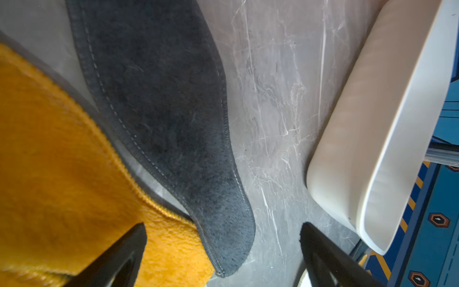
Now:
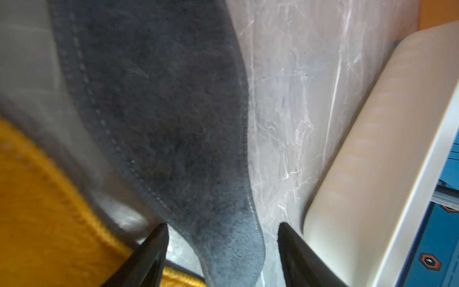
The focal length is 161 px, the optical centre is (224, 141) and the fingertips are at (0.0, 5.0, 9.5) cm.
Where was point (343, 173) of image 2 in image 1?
[336, 127]
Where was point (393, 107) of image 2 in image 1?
[376, 64]
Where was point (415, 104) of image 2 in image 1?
[393, 59]
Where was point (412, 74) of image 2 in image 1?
[391, 33]
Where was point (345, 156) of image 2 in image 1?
[337, 113]
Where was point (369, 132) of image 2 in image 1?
[357, 90]
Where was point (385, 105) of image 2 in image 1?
[369, 64]
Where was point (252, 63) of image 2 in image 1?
[247, 35]
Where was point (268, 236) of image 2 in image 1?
[275, 186]
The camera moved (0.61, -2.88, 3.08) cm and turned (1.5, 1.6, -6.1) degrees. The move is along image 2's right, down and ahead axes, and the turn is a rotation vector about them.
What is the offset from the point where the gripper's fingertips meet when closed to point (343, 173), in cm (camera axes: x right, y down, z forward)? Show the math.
Match in image 1: (336, 127)
Lens distortion: small, but non-square pixels can throw off triangulation
Depth by eye ≈ 17.9 cm
Right of the camera ≈ 13.3 cm
Down from the camera ≈ 3.4 cm
Offset = (right, down, depth) − fingertips = (13.3, 3.4, 17.9) − (0.0, 5.0, 9.5) = (13.3, -1.6, 8.4) cm
Between the fingers? no
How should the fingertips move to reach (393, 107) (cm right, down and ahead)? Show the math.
Match in image 1: (376, 64)
Lens distortion: small
Corrected for the turn = (376, 64) rotated by (-1.5, -1.6, 6.1) degrees = (373, 87)
Shift in x = 373 − 393 = -20 px
Pixels from centre = 373 − 224 = 149 px
Depth = (focal length × move right − pixels from centre × move ahead) / shift = (161 × 0.61 − 149 × 3.08) / (-20) = (98.21 − 458.92) / (-20) = -360.71 / (-20) = 18.0 cm
Right of the camera ≈ 19.0 cm
Down from the camera ≈ -3.6 cm
Offset = (right, down, depth) − fingertips = (19.0, -3.6, 18.0) − (0.0, 5.0, 9.5) = (19.0, -8.6, 8.5) cm
Between the fingers? no
